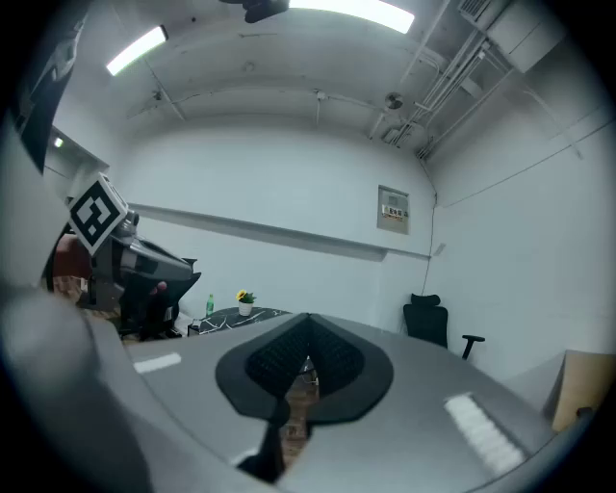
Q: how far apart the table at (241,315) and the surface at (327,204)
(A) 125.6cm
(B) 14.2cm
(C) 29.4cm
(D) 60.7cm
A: (A)
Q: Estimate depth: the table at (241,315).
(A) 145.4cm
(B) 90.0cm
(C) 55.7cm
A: (B)
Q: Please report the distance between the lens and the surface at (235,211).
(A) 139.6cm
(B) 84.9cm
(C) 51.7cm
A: (A)
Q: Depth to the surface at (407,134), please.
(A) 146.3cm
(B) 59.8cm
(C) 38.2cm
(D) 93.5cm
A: (A)
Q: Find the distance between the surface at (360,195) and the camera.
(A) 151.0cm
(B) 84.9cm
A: (A)
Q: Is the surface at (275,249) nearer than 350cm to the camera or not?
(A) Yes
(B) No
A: (A)
